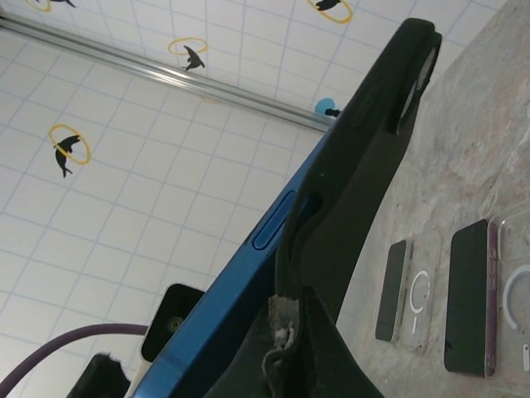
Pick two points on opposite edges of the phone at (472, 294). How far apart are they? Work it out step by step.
Actual size ≈ 14.5 cm
Edges: (469, 373), (476, 222)
Apparent size = √((476 − 469)² + (373 − 222)²) = 151 px
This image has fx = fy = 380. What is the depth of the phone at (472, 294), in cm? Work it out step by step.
Depth = focal length × actual size ÷ apparent size = 380 × 14.5 ÷ 151 = 36.5 cm
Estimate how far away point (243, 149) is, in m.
0.876
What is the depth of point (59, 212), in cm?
75.5
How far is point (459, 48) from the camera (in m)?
0.629
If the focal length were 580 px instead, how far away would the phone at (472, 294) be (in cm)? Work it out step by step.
Depth = focal length × actual size ÷ apparent size = 580 × 14.5 ÷ 151 = 55.7 cm
